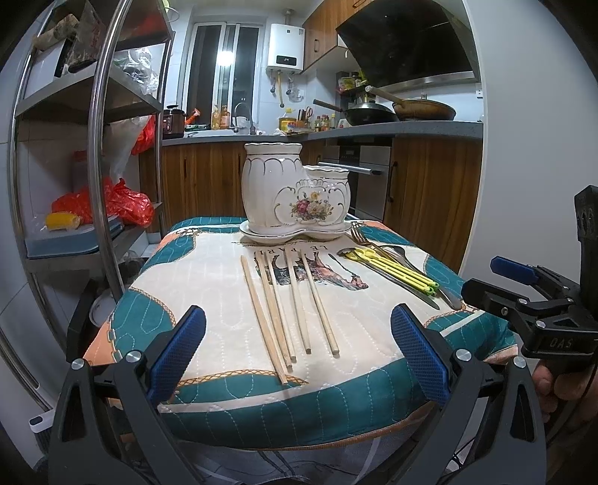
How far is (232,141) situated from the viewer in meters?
1.501

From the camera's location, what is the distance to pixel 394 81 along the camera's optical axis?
1152mm

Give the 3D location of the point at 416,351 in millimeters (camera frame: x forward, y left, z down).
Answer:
(82, -52, 46)

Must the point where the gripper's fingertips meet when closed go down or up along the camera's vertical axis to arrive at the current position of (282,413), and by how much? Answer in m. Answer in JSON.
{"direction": "down", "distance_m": 0.075}

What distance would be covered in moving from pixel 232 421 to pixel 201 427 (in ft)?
0.073

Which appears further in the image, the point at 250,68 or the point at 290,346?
the point at 250,68

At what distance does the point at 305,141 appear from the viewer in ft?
4.859

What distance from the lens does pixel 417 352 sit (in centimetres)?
8.2

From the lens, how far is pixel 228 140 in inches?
57.96

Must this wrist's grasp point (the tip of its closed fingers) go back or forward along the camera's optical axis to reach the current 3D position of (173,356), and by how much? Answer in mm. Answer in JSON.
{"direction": "back", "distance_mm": 58}

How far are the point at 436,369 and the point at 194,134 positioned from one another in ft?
7.298

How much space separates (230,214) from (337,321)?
163.2 centimetres

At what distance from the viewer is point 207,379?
0.421 feet

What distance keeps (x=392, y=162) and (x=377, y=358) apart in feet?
2.465

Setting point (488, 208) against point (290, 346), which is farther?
point (488, 208)

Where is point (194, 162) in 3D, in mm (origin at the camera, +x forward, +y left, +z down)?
(1465, 730, -592)

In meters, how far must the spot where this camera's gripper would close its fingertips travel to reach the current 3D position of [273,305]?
0.086

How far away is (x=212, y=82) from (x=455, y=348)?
101.58 inches

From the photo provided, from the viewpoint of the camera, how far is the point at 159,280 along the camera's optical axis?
9.00 inches

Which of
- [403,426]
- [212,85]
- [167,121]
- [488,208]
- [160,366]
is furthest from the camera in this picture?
[212,85]

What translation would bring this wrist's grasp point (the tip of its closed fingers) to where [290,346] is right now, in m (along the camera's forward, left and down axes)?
(0.031, 0.004, 0.041)

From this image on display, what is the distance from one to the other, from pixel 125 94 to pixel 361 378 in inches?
31.01

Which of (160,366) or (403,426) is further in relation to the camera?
(403,426)

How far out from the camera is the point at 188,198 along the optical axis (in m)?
1.548

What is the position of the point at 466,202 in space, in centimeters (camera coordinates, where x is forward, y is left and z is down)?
(47.3, -44.4, -11.2)

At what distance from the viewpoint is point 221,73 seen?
5.827 feet

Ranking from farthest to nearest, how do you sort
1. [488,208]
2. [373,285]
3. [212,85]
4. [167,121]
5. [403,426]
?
[212,85]
[167,121]
[488,208]
[373,285]
[403,426]
